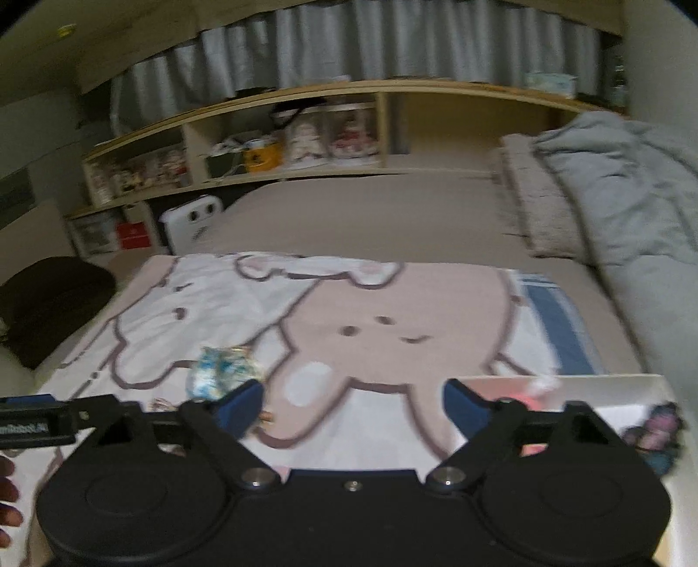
The real-world distance between the spot at (424, 175) and the spot at (434, 186) is approximately 7.8 cm.
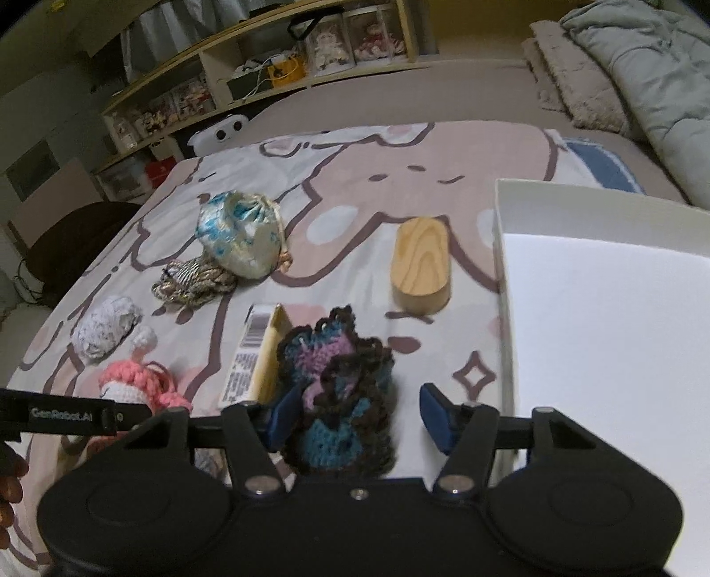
The real-world distance between the spot at (285, 551) and the spot at (458, 397) is approximately 16.8 cm.
